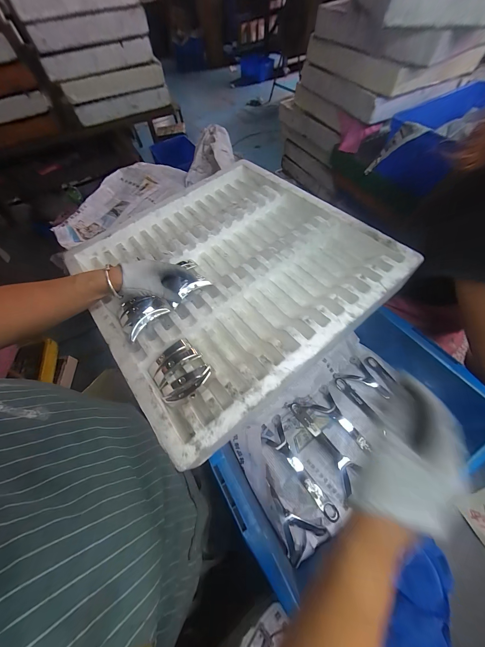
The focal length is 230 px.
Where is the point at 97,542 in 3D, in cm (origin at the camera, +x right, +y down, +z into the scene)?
(-10.0, 15.0, 15.7)

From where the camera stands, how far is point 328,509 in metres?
0.442

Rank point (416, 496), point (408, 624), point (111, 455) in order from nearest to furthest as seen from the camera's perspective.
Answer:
point (416, 496) < point (111, 455) < point (408, 624)

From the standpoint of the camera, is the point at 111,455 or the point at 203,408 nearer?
the point at 111,455

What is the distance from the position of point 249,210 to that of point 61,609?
0.619 m

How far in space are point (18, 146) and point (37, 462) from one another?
181.7cm

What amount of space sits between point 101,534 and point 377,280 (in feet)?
1.575

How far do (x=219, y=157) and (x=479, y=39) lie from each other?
3.369ft

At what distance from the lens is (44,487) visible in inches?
6.55

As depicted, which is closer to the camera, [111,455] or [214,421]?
[111,455]

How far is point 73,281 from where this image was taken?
361mm

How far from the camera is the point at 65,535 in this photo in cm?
14.5

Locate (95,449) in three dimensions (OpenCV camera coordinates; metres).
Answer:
(-0.139, 0.118, 0.216)

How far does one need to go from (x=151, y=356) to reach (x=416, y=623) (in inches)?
24.31

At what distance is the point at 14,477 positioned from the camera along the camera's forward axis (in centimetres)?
16.2

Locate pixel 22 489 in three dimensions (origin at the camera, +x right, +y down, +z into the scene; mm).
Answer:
(-152, 115, 159)

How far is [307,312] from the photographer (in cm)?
41.2

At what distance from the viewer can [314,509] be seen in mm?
451

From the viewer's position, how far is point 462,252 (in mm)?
380

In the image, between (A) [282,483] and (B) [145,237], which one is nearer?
(A) [282,483]

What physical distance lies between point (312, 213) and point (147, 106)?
1.440m

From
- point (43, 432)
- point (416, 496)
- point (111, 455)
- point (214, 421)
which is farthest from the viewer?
point (214, 421)

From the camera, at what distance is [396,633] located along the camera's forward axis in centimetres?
36.8
